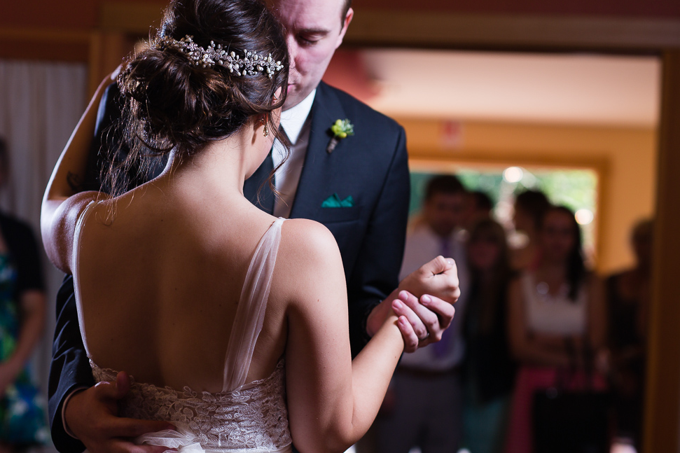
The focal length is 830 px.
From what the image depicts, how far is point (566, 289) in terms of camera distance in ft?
12.5

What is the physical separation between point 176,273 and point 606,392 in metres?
2.92

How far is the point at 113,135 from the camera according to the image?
4.34ft

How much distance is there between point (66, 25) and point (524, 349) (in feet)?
7.84

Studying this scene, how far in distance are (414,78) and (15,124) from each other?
4.55 meters

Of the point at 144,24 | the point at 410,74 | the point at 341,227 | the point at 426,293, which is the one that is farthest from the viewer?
the point at 410,74

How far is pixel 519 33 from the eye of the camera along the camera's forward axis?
3.33 meters

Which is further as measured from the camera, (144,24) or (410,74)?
(410,74)

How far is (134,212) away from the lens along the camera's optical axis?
1.09 meters

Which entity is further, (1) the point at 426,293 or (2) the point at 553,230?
(2) the point at 553,230

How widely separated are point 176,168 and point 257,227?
0.15 meters

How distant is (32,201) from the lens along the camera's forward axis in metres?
3.39

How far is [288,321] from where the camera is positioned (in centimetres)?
106

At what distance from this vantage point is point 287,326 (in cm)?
107

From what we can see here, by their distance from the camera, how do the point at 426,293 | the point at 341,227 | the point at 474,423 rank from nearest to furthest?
1. the point at 426,293
2. the point at 341,227
3. the point at 474,423

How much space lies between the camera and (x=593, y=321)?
3.75 metres

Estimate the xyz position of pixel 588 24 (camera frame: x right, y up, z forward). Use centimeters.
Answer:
(97, 79, 334)

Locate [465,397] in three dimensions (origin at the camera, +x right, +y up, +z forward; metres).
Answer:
(0.63, -0.86, 4.13)

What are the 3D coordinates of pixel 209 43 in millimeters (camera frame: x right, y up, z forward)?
(-171, 238, 1094)

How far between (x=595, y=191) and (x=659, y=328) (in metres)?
6.61

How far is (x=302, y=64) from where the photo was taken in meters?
1.39

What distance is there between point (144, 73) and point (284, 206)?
1.29 ft

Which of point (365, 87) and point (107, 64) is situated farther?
point (365, 87)
